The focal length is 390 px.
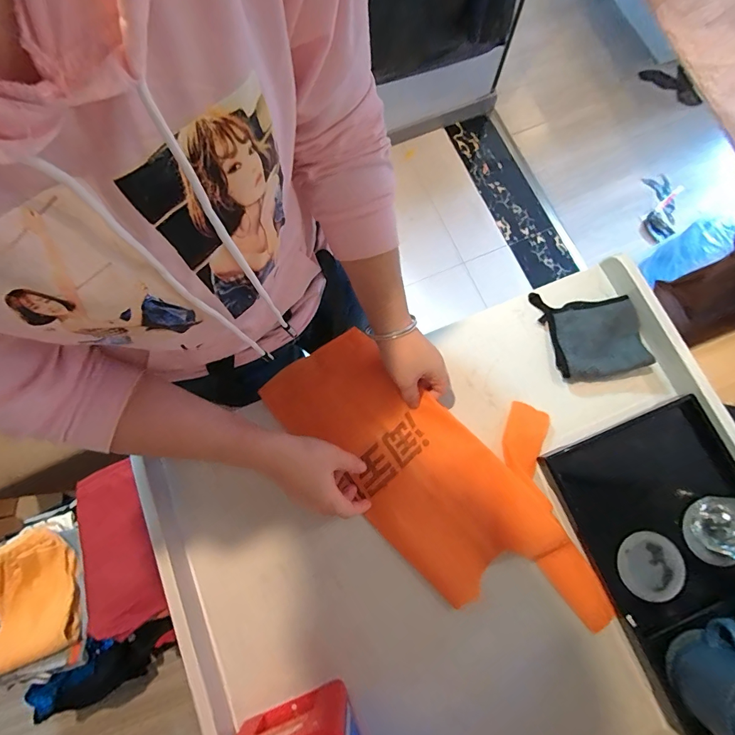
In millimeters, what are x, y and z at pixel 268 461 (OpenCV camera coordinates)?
(-103, 97, 401)

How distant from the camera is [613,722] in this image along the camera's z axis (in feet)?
1.46

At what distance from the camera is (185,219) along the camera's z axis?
0.749 ft

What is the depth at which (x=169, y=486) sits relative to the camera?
0.51 m

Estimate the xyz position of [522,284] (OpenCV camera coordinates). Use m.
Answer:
(0.600, -0.322, 1.499)

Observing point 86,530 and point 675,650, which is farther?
point 86,530

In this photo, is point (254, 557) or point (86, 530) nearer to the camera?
point (254, 557)

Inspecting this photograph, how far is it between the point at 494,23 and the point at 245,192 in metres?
1.59

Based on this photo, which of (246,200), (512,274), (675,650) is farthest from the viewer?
(512,274)

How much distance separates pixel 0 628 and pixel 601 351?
100.7 cm

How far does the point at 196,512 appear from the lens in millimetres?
500

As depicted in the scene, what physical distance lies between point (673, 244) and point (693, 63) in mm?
494

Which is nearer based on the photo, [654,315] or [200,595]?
[200,595]

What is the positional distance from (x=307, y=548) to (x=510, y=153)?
184.8 centimetres

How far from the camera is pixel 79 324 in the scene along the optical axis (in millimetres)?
238

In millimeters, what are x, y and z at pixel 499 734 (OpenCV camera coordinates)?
(150, 417, 440)

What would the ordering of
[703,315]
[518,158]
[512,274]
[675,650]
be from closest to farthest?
[675,650] → [703,315] → [512,274] → [518,158]

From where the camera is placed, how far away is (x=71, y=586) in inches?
25.04

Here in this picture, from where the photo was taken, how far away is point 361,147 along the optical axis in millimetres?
351

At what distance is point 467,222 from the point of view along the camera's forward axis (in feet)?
5.15

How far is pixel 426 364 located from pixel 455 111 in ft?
5.55

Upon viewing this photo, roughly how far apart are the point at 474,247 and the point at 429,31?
2.286ft

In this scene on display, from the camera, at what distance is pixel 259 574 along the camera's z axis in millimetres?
491
